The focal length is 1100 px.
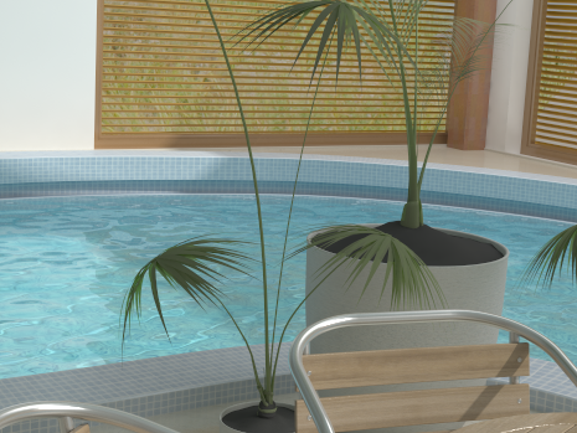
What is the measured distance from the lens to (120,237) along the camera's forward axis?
25.5 ft

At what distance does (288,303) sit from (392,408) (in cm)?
391

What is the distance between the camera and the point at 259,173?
976 centimetres

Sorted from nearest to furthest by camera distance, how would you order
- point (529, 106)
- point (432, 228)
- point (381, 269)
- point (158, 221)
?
point (381, 269), point (432, 228), point (158, 221), point (529, 106)

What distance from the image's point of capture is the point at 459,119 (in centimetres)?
1180

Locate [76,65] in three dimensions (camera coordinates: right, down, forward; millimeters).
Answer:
(-1863, -1336, 9854)

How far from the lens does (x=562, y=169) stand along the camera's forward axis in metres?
10.7

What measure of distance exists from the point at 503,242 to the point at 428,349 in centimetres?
603

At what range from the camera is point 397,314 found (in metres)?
2.39

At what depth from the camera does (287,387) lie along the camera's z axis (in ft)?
13.1

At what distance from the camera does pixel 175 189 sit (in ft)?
31.8

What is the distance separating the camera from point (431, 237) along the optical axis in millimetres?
3443

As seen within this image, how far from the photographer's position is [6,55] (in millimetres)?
9541

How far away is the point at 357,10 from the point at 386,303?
1.08 meters

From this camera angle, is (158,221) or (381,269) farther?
(158,221)

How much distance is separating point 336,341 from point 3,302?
309 cm

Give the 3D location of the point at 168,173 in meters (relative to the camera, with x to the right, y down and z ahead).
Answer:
(-1.03, -0.37, 9.53)

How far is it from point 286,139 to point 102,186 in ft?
7.92

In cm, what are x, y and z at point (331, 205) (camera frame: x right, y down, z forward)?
(38, -10, 948)

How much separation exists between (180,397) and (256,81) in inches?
548

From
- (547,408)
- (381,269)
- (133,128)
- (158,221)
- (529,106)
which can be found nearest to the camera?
(381,269)

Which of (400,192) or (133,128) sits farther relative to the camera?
(133,128)

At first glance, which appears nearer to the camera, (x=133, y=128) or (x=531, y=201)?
(x=531, y=201)
